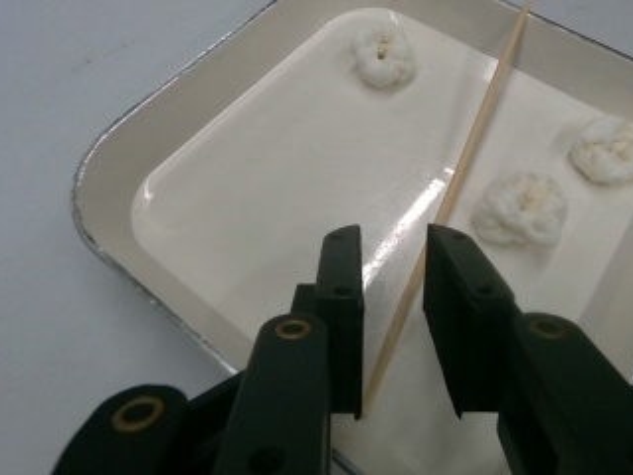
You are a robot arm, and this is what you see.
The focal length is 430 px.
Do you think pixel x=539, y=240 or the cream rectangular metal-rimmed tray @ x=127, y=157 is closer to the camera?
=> pixel x=539, y=240
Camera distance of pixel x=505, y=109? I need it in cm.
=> 14.7
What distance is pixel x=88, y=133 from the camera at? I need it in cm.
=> 15.5
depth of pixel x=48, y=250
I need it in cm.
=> 13.5
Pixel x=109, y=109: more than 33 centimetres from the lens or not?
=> no
